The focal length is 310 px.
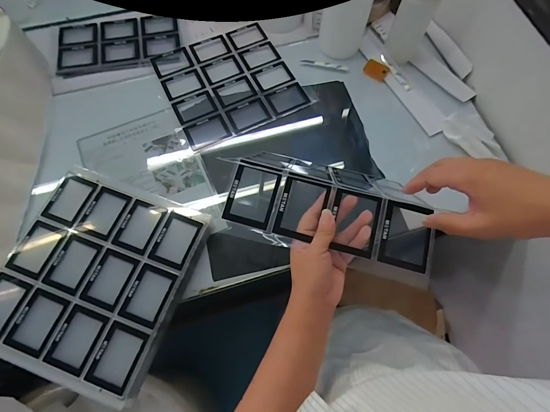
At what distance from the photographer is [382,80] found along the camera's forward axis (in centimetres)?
67.9

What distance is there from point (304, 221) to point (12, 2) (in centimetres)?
80.7

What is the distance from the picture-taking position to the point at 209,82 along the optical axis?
0.676 m

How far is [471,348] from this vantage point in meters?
0.904

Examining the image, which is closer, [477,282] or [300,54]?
[300,54]

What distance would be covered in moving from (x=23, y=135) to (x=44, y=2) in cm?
38.4

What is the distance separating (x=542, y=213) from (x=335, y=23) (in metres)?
0.588

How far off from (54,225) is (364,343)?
53.3 centimetres

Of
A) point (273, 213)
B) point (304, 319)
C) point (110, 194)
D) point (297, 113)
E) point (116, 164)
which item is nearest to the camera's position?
point (304, 319)

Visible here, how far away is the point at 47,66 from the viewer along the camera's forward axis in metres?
0.676

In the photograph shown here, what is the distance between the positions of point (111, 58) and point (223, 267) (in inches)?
21.05

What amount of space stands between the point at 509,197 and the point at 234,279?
0.415 m

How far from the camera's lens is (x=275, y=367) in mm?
324

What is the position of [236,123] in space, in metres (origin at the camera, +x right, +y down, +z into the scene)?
(-0.080, -0.172, 0.639)

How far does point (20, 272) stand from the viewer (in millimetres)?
476

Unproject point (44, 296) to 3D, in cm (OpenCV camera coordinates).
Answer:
(-35.1, 13.8, 46.7)

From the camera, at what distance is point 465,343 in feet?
3.060

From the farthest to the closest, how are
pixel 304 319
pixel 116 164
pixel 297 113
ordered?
pixel 297 113, pixel 116 164, pixel 304 319

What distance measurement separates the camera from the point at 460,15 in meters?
0.656

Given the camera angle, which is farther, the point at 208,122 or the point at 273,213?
the point at 208,122

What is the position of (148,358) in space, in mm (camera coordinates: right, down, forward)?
(-191, 230, 463)

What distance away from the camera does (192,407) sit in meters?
0.798

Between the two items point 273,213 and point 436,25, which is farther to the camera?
point 436,25
